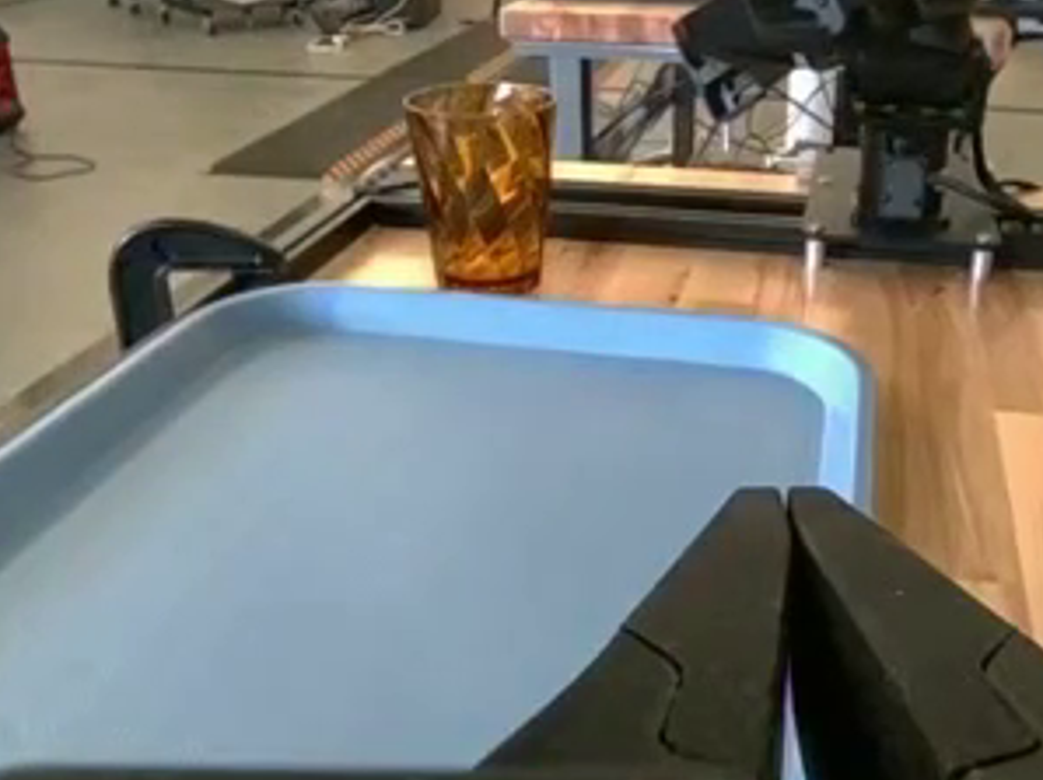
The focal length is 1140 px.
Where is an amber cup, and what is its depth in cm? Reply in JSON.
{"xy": [477, 120], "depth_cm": 66.8}
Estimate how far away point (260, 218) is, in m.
3.366
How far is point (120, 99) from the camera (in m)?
4.568
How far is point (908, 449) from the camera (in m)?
0.526
